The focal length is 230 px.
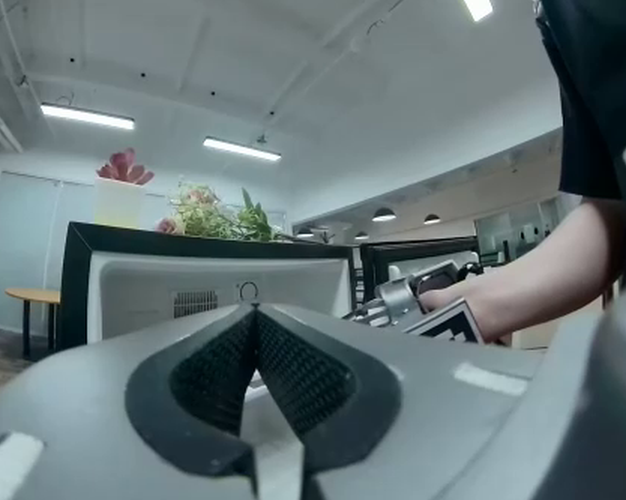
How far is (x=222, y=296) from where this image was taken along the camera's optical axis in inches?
17.78

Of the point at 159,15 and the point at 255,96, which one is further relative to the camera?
the point at 255,96

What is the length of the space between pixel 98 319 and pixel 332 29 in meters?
3.377

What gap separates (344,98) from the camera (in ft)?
11.063

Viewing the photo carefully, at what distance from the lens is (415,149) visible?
3.463 meters

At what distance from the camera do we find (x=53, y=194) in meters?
2.045

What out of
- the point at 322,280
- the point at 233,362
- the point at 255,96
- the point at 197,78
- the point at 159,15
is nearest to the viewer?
the point at 233,362

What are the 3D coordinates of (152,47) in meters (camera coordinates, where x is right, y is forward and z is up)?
(-1.962, 1.653, 2.545)

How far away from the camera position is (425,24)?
6.328 feet

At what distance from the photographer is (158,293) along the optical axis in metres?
0.346

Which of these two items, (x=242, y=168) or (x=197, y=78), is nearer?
(x=197, y=78)

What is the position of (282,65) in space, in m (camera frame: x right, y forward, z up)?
(-0.313, 2.508, 2.582)

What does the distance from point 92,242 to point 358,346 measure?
199 mm

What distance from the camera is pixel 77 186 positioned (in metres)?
2.349

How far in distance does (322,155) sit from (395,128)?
5.746 ft

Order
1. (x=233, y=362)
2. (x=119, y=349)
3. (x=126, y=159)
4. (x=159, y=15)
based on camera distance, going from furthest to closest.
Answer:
(x=159, y=15) → (x=126, y=159) → (x=233, y=362) → (x=119, y=349)

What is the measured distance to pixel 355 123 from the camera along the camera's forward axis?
409.4cm

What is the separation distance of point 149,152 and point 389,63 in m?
4.480

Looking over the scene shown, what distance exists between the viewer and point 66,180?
220.7cm

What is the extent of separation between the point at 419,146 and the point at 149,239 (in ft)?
13.453

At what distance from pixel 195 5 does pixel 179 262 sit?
10.025ft

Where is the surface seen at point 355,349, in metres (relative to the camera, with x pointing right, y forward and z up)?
(0.015, 0.077, -0.033)

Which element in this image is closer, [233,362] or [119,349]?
[119,349]
